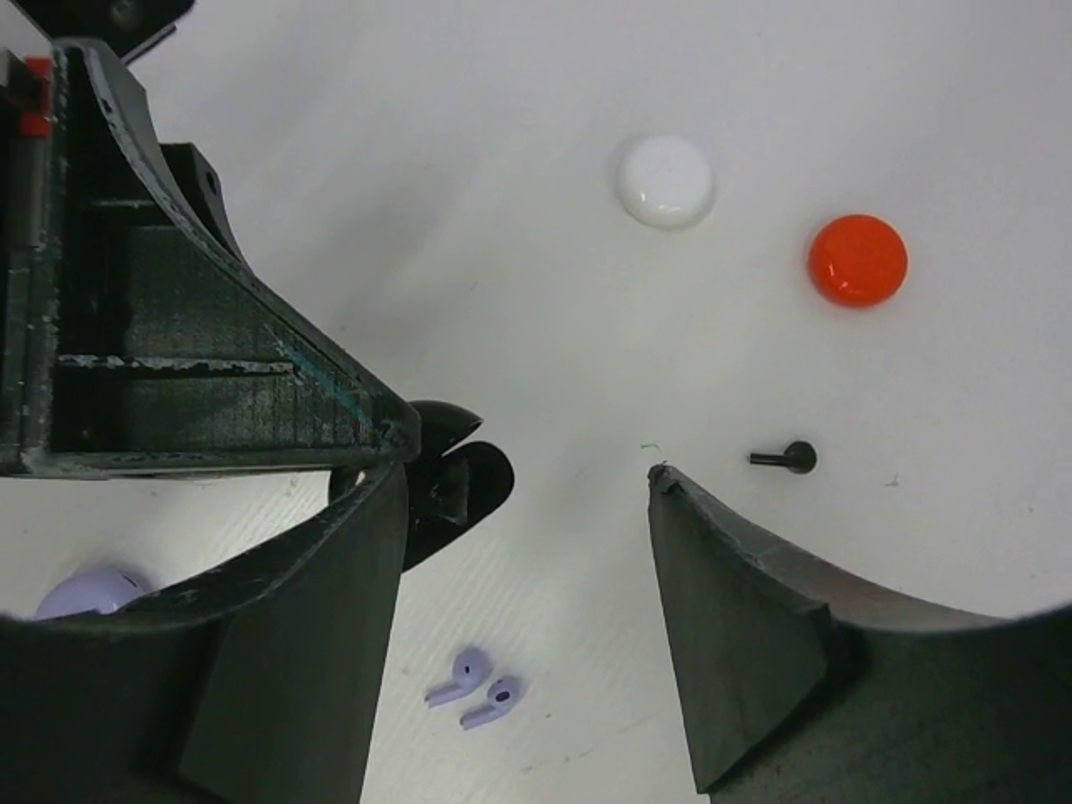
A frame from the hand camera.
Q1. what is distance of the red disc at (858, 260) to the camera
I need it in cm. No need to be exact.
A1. ~33 centimeters.

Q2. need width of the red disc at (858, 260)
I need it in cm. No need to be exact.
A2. ~5 centimeters.

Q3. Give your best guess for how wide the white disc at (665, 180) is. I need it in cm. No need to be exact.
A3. ~5 centimeters.

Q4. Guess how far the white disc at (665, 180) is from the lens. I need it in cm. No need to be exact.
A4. ~34 centimeters.

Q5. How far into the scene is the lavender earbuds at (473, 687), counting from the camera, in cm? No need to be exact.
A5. ~30 centimeters.

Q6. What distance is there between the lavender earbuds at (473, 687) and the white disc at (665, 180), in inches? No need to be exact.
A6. ~11 inches.

